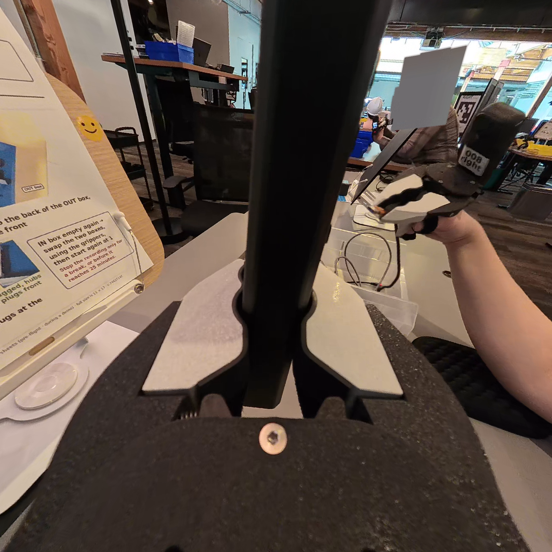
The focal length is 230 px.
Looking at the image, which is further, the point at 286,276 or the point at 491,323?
the point at 491,323

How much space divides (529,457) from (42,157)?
64.6 centimetres

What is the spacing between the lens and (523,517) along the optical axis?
25.0cm

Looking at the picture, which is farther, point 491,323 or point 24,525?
point 491,323

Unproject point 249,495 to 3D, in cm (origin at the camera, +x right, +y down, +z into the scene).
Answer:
(-0.5, 3.9, 4.2)

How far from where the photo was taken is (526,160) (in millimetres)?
3825

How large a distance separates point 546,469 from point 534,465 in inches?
0.52

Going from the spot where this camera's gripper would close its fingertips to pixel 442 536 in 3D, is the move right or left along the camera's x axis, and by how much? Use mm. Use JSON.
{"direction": "right", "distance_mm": 28}

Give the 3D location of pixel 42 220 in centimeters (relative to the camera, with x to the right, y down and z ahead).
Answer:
(-21.5, -5.2, 21.4)

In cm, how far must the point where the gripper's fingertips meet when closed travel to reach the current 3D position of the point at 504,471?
39.8

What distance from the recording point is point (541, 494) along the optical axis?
26.8cm

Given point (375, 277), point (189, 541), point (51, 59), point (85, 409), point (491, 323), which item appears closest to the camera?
point (189, 541)

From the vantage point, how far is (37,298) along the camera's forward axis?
208mm

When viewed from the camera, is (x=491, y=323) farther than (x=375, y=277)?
No

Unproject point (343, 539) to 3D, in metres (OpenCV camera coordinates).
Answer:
(0.011, 0.043, 0.037)

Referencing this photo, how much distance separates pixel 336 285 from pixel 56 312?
263 mm

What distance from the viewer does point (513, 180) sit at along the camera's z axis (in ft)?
15.06

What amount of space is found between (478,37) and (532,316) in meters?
7.27

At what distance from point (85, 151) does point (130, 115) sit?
5.79 metres

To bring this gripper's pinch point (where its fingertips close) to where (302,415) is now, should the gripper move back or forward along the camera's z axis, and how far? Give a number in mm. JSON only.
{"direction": "forward", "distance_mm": 169}

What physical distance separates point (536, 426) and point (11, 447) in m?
0.65

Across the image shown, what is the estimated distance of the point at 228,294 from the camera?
97mm

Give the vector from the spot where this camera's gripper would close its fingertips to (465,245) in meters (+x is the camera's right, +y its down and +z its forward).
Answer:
(0.293, -0.039, 0.212)

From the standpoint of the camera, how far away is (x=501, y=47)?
4493 millimetres

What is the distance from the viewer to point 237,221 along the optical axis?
2.554ft

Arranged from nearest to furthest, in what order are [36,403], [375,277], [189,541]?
[189,541] → [36,403] → [375,277]

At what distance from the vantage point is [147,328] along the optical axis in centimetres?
8.0
